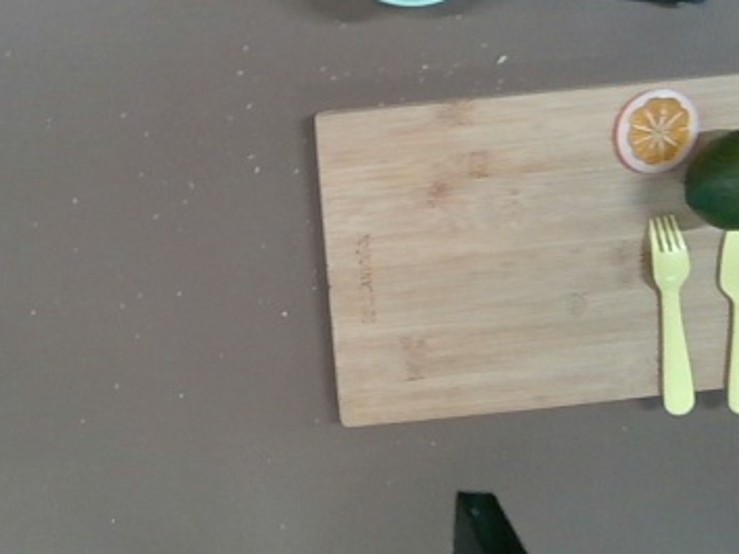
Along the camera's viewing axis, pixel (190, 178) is 0.56 m out.
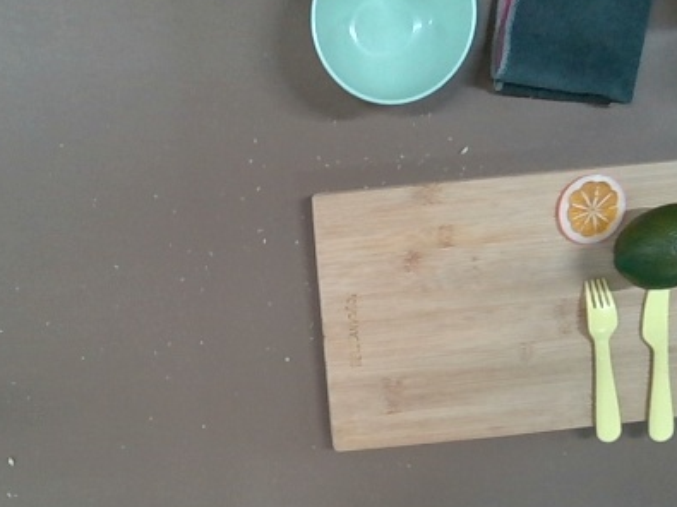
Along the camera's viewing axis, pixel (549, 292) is 0.59 m out.
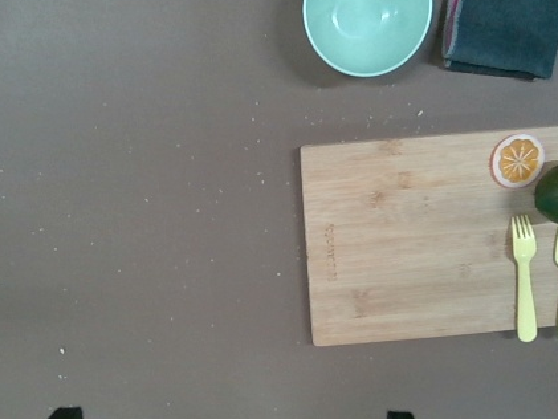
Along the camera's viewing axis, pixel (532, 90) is 0.56 m out.
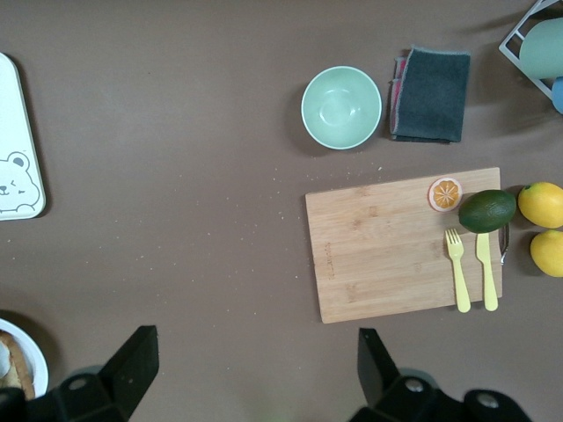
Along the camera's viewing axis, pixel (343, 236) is 0.58 m out.
